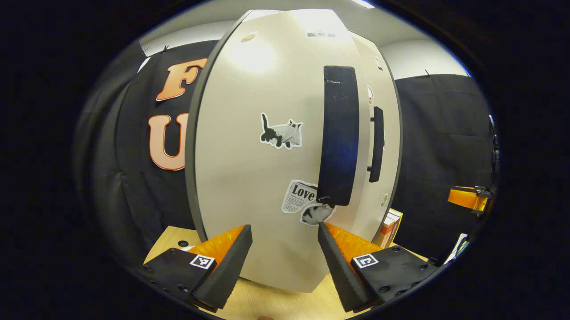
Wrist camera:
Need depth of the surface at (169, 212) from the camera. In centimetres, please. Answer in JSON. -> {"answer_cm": 54.8}
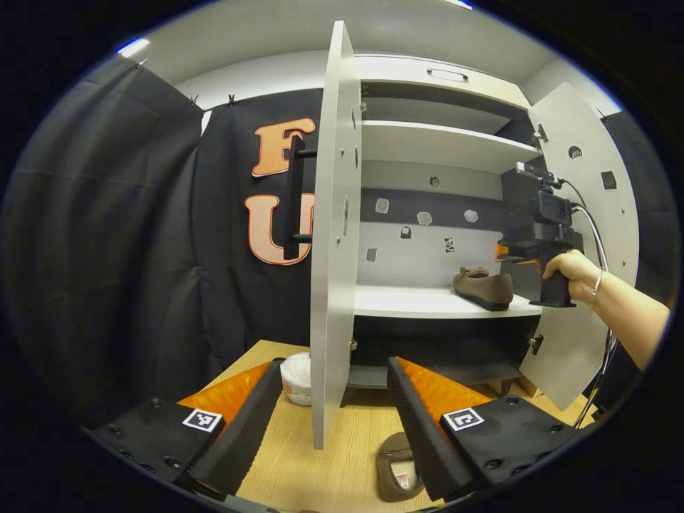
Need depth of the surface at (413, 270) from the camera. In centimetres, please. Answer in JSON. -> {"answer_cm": 72.9}
